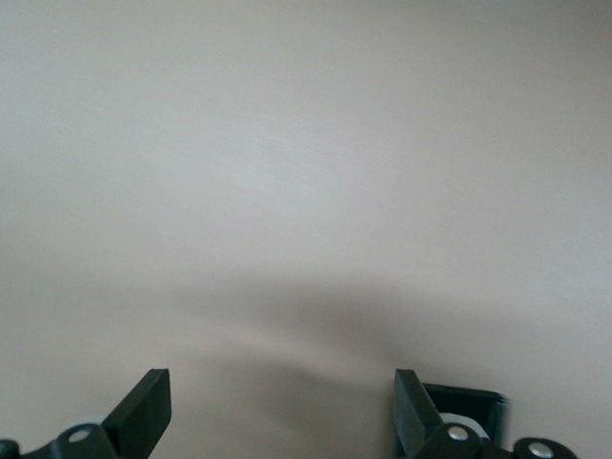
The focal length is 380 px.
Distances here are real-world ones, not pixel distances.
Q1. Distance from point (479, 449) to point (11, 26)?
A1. Approximately 37.5 cm.

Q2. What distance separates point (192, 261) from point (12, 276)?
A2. Approximately 13.7 cm.

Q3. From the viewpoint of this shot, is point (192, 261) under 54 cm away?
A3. Yep.

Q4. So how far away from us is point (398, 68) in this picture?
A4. Approximately 25.9 cm.

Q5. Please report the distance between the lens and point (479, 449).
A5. Approximately 9.7 cm.

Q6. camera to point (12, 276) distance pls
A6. Approximately 27.9 cm.

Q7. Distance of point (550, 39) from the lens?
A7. Approximately 25.3 cm.

